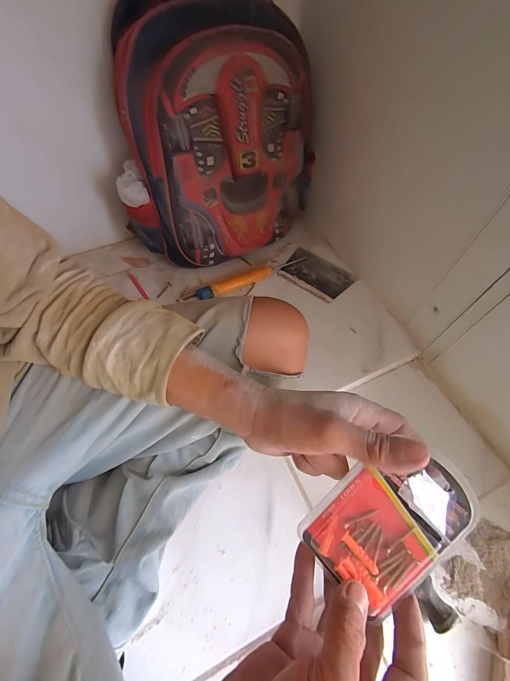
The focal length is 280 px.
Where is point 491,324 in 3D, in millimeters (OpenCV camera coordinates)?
(351, -24, 420)

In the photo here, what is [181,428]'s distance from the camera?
30.8 centimetres

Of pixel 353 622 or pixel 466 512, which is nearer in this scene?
pixel 353 622

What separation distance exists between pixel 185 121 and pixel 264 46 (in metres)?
0.15

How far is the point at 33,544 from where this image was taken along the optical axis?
9.42 inches

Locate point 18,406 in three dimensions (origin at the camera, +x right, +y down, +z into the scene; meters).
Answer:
(-0.229, 0.064, 0.273)

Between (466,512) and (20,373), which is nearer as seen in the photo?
(466,512)

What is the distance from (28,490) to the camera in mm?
239

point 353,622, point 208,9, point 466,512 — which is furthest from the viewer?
point 208,9

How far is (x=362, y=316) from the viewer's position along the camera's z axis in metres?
0.51

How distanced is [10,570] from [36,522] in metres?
0.03

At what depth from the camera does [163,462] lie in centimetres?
32.2

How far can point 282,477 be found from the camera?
1.311 ft

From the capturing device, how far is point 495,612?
32.5 centimetres

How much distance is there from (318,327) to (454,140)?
0.36 meters

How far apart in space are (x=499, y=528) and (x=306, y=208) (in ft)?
2.09

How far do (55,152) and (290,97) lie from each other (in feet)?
1.34

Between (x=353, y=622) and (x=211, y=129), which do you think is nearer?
(x=353, y=622)

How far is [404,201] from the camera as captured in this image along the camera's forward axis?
0.57m

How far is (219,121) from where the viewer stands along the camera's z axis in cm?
40.4

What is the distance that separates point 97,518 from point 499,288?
20.78 inches

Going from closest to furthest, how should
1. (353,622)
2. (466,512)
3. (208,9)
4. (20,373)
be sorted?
(353,622)
(466,512)
(20,373)
(208,9)

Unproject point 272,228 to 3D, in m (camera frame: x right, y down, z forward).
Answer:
(0.035, -0.222, 0.557)
